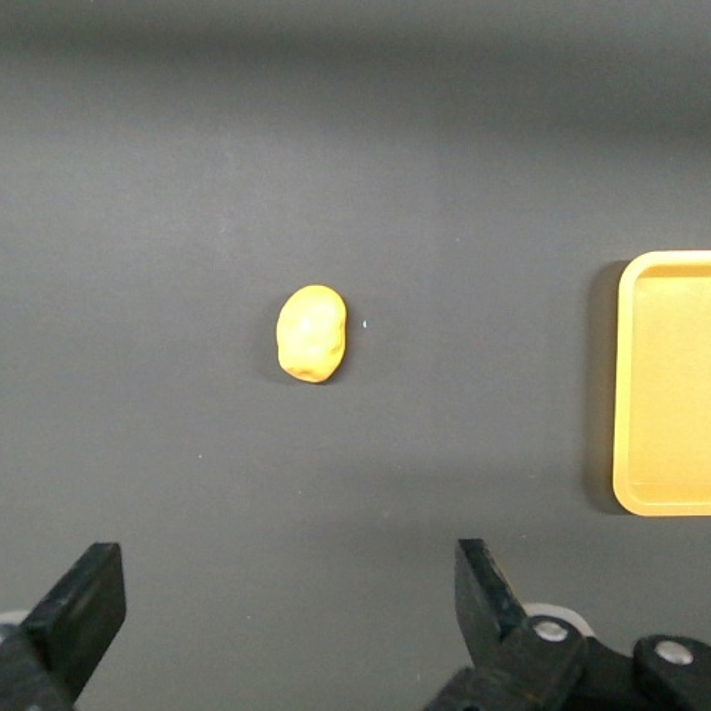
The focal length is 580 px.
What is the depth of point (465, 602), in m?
0.142
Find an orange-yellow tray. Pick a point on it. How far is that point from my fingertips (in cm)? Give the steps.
Where the fingertips would meet: pixel (291, 578), depth: about 16.4 cm
Orange-yellow tray: pixel (705, 356), depth: about 58.5 cm
Forward = object depth - fingertip depth = 58.5 - 16.4 = 42.1 cm
Right of the fingertips: about 39.9 cm
Down from the fingertips: about -6.8 cm
Total distance = sqrt(forward^2 + right^2 + down^2) = sqrt(42.1^2 + 39.9^2 + (-6.8)^2) = 58.4 cm
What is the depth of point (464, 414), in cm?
59.6
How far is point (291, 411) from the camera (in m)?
0.598
